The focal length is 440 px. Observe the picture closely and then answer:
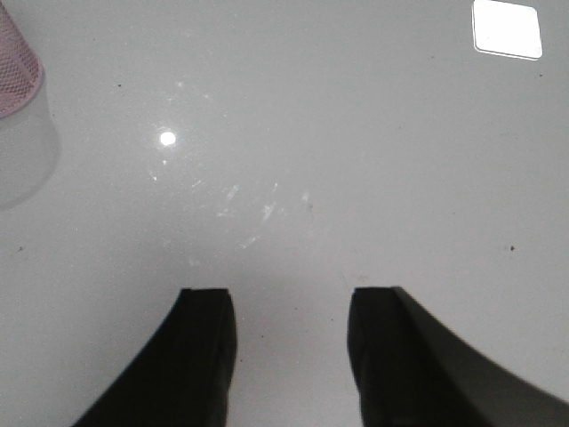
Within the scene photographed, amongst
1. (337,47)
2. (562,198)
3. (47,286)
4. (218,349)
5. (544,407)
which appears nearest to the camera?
(544,407)

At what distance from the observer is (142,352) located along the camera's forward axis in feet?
0.280

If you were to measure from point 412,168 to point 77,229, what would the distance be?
0.821ft

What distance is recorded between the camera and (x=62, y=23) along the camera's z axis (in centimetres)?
37.7

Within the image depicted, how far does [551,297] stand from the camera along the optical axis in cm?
30.9

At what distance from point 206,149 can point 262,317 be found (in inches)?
5.26

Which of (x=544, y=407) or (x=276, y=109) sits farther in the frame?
(x=276, y=109)

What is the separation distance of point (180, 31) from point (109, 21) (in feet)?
0.199

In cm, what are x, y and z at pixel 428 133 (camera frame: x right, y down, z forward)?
(11.9, -5.7, 35.8)

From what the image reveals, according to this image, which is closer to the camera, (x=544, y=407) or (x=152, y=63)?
(x=544, y=407)

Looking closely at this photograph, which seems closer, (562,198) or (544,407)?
(544,407)

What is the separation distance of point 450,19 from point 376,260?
0.252 meters

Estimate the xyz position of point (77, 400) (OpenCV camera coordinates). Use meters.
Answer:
(-0.121, 0.117, 0.263)

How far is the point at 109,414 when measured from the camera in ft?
0.230

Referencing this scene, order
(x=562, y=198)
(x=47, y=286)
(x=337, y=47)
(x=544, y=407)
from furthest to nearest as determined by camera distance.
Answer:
(x=337, y=47) → (x=562, y=198) → (x=47, y=286) → (x=544, y=407)

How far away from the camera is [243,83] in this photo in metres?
0.366

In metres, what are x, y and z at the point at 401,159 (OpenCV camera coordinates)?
(0.094, -0.034, 0.346)

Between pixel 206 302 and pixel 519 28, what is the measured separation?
17.15 inches

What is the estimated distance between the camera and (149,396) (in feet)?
0.243

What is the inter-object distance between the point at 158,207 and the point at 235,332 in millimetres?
220

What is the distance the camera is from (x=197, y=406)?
0.237 feet

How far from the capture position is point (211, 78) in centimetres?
36.5

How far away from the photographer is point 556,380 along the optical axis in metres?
0.286
